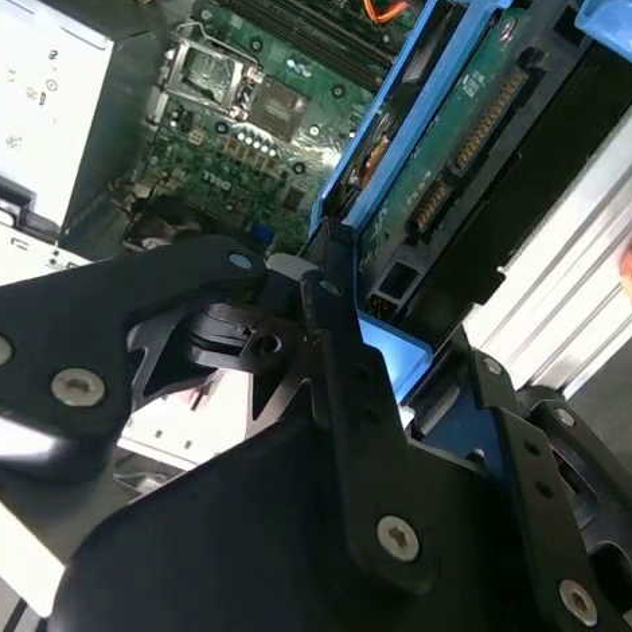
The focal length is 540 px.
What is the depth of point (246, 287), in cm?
10.5
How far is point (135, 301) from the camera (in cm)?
8.5
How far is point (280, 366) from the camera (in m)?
0.110
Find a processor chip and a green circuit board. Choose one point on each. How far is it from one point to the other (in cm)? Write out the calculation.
Processor chip: at (279, 106), depth: about 44.8 cm
Green circuit board: at (256, 171), depth: about 48.0 cm
Difference across the image: about 5.3 cm
Depth difference = 48.0 - 44.8 = 3.2 cm
Straight-line distance = sqrt(difference across the image^2 + depth difference^2) = sqrt(5.3^2 + 3.2^2) = 6.2 cm
